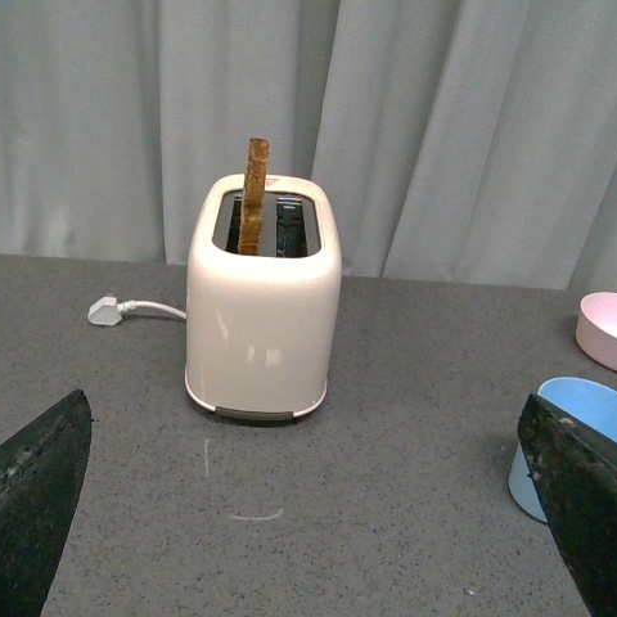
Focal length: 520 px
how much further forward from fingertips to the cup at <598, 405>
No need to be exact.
Around 24 cm
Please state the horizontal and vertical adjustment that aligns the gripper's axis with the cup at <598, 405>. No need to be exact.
26 cm right / 20 cm down
